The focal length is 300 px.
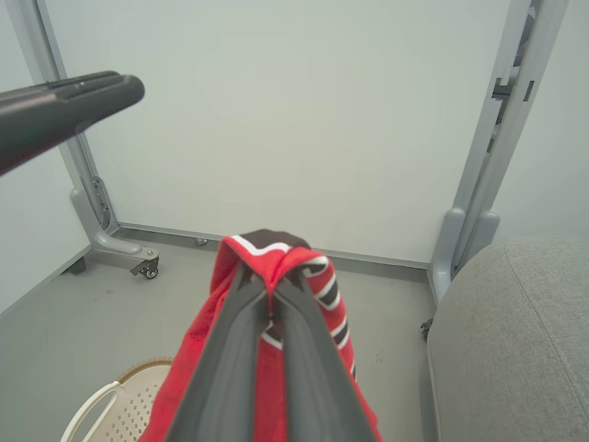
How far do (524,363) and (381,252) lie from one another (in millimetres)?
480

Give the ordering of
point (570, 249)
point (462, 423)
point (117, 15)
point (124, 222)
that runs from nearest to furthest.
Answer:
point (462, 423) → point (570, 249) → point (117, 15) → point (124, 222)

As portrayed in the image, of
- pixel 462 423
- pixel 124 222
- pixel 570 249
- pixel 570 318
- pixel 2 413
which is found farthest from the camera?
pixel 124 222

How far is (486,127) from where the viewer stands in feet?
1.928

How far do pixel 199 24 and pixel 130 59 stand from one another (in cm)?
18.8

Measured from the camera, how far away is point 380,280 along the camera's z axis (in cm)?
80.4

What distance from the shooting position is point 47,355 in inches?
22.63

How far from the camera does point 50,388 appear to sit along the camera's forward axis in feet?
1.694

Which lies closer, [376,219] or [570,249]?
[570,249]

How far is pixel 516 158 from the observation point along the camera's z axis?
60.1 cm

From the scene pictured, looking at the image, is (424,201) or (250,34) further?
(424,201)

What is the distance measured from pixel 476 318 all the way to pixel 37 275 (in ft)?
2.800

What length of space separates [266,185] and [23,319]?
68.0 centimetres

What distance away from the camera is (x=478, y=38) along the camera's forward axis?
52.1 cm

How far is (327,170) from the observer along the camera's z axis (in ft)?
2.244

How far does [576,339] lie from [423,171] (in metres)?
0.423

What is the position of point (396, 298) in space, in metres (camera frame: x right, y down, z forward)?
(0.241, 0.184, 0.748)

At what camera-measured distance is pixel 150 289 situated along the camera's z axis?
0.750 m

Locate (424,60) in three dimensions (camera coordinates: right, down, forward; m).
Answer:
(0.228, -0.283, 0.550)

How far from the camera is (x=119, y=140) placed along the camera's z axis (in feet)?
2.418

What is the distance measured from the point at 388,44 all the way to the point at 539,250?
1.324 ft

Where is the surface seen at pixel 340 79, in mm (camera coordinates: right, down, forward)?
(88, -271, 587)

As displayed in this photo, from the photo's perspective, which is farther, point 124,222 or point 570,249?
point 124,222
